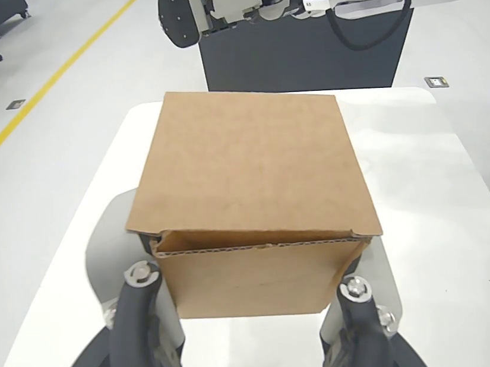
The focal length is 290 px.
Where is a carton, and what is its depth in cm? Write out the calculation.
Pixel: (246, 166)
Edges: (132, 205), (373, 205)
Size in pixels = 373 - 132 = 241 px
Actual size ≈ 8.3 cm
Depth = focal length · actual size / size in pixels = 290 · 8.3 / 241 = 10.0 cm
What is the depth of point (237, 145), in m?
0.113
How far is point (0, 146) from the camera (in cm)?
173.7
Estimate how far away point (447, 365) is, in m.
0.256
